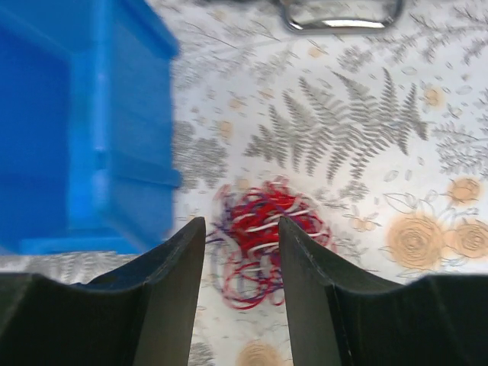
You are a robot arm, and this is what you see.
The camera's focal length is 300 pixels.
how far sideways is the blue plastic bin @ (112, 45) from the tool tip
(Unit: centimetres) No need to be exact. Left 9 centimetres
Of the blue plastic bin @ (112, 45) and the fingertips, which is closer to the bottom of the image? The fingertips
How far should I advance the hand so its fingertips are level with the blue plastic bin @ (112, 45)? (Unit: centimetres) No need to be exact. 13 centimetres
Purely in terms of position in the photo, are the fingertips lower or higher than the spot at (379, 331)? Higher
